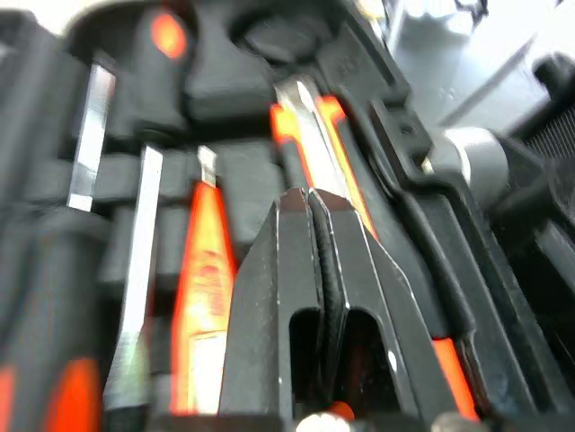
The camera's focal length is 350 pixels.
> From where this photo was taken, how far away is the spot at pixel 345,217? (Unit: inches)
2.9 inches
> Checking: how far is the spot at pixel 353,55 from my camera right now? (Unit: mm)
159 millimetres
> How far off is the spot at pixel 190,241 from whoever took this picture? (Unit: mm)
105 millimetres
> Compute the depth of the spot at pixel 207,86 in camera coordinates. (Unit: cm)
13.6 centimetres
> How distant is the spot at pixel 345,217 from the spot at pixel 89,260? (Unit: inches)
3.0 inches
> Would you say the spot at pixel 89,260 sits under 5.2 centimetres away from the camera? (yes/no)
no
